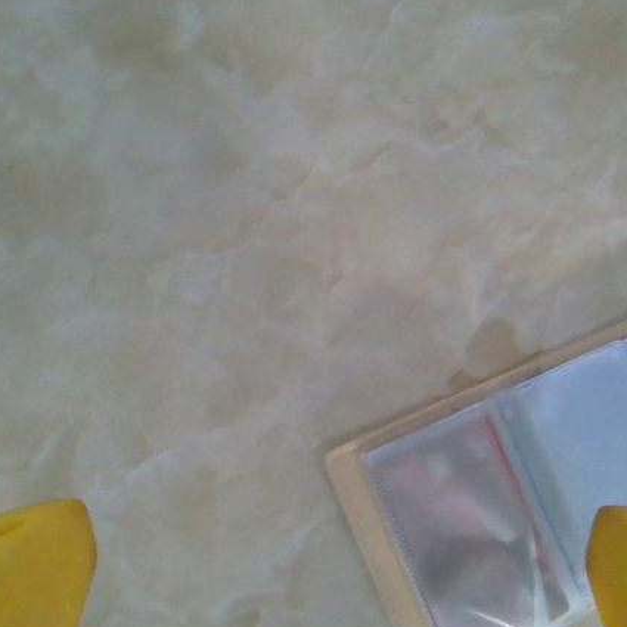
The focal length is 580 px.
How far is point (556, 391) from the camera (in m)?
0.252
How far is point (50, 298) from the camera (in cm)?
24.5
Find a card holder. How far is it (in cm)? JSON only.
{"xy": [471, 497], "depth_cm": 24.5}
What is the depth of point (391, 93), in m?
0.267
